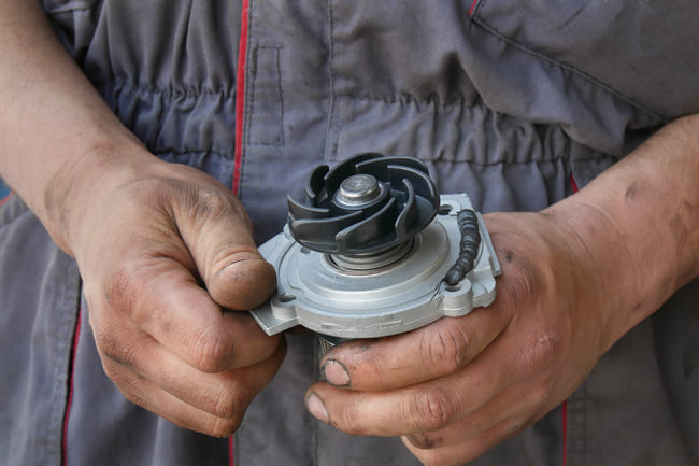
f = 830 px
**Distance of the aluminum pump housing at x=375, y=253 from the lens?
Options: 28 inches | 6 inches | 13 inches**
13 inches

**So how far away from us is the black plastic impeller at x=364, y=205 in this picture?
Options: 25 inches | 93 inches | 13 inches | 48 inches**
13 inches

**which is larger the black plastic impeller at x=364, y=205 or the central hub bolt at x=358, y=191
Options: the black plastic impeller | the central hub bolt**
the black plastic impeller

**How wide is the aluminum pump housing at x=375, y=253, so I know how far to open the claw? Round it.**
3 inches

